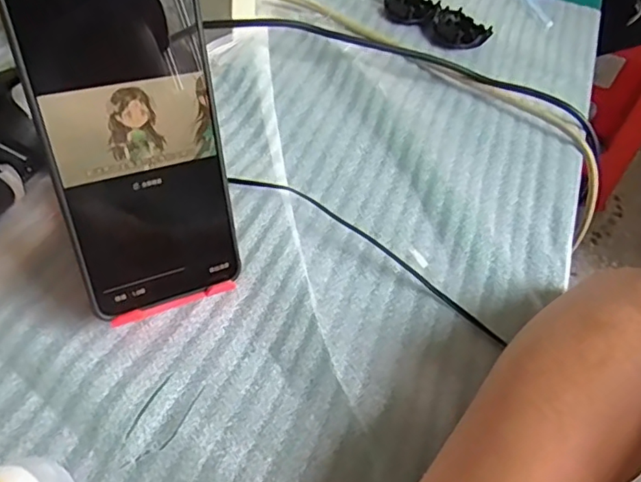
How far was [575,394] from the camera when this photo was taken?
0.24 m

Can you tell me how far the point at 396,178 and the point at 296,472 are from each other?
22.0cm

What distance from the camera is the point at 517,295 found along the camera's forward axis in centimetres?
34.9

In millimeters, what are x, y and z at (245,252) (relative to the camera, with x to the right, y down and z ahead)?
(-46, 7, 333)

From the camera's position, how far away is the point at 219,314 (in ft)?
1.02

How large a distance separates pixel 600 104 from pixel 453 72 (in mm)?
1382

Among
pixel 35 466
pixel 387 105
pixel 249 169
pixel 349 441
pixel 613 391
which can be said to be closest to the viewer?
pixel 35 466

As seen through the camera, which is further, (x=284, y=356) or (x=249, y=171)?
(x=249, y=171)

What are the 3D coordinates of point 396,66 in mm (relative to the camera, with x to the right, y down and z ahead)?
(69, -157, 490)

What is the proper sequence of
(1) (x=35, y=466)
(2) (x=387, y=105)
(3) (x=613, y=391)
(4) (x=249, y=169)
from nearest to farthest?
(1) (x=35, y=466)
(3) (x=613, y=391)
(4) (x=249, y=169)
(2) (x=387, y=105)

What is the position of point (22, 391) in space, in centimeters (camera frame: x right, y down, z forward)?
(-14.6, 7.3, 26.7)

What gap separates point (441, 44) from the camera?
1.718 ft

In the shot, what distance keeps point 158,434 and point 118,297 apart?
0.225 feet

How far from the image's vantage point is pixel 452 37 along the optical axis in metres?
0.53

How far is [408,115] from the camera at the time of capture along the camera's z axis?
44.0cm

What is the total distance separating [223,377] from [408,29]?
397 millimetres

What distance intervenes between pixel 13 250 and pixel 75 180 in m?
0.11

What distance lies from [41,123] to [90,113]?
0.065ft

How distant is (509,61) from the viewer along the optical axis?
0.54 metres

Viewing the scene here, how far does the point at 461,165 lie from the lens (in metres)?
0.42

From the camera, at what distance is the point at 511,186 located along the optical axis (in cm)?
41.8

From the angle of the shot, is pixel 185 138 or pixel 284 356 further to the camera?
pixel 284 356

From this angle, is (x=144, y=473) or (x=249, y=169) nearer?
(x=144, y=473)
